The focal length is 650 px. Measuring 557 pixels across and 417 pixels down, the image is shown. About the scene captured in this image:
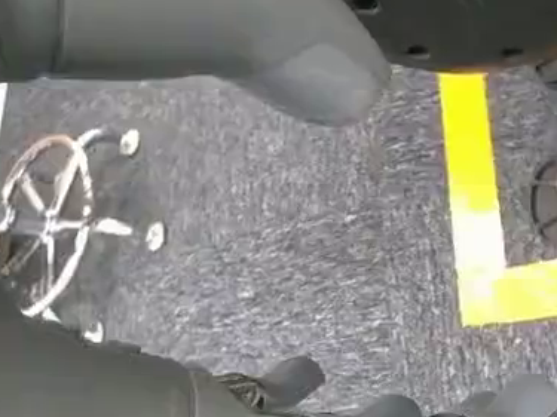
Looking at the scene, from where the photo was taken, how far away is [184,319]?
3.419 ft

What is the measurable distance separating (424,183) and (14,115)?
1.05m

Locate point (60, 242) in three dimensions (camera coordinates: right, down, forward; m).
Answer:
(-0.376, 0.063, 1.216)

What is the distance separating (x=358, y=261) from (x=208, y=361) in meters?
0.30

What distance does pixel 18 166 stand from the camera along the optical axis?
1339mm

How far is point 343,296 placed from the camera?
2.791 ft

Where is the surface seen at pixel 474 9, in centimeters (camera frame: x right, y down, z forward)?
(6.0, -6.1, 19.1)

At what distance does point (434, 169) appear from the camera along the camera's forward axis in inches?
31.43

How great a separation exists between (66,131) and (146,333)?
19.39 inches

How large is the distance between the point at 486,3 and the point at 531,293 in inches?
21.93

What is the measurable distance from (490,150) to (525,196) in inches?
2.94

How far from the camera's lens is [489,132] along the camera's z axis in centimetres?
75.4

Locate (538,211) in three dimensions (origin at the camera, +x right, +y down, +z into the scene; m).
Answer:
(0.289, 0.003, 0.679)

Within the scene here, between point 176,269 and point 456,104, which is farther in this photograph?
point 176,269

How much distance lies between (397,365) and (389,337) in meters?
0.04

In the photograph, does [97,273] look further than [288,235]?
Yes

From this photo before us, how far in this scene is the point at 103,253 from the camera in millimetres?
1212

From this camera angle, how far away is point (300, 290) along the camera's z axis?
35.53 inches

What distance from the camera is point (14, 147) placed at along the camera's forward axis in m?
1.49

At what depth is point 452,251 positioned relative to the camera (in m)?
0.76
